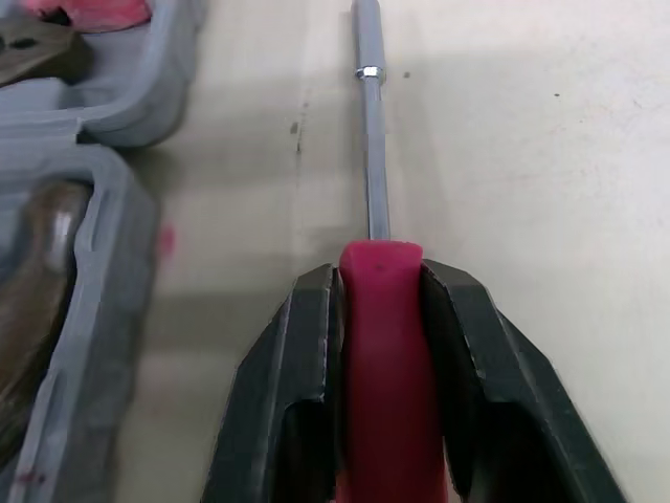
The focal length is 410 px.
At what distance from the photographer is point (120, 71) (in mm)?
130

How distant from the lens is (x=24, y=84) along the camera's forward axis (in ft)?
0.404

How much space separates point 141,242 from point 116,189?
1.5cm

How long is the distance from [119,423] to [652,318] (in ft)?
0.414

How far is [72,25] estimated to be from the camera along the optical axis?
0.455 feet

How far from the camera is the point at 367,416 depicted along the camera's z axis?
0.076 m

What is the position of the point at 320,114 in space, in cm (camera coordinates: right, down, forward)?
(-0.5, -4.3, 12.6)

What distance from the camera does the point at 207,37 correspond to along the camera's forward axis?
0.471 ft

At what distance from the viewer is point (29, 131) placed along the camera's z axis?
0.115 meters

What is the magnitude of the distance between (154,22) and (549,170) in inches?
4.91

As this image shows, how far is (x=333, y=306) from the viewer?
0.081 m

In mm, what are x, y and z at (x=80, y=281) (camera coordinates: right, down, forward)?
(-59, 6, 93)

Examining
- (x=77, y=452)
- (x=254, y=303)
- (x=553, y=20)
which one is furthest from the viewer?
(x=553, y=20)

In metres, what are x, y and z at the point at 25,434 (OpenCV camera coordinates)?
(-0.066, 0.038, 0.086)

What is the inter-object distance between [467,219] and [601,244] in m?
0.034

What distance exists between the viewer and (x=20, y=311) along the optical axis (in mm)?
92

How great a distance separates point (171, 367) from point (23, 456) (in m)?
0.032

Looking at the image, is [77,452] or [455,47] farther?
[455,47]

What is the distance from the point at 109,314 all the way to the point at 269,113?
0.244ft

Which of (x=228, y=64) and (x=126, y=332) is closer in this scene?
(x=126, y=332)

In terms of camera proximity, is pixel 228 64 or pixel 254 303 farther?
pixel 228 64

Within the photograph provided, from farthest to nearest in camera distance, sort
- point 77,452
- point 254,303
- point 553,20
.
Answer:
point 553,20, point 254,303, point 77,452

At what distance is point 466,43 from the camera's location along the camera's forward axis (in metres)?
0.132
